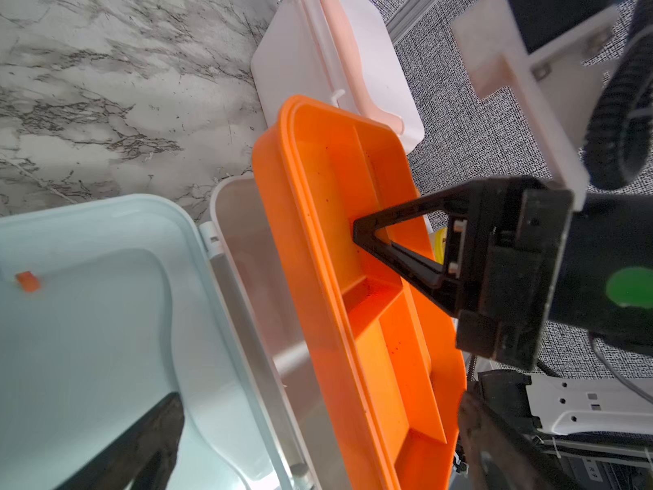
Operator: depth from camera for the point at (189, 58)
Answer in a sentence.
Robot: The point at (189, 58) sits about 13.3 inches away.
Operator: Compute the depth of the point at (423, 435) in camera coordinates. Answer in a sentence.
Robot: The camera is 8.5 inches from the point at (423, 435).
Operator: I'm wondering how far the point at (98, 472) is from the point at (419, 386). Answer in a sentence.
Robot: I get 8.1 inches.
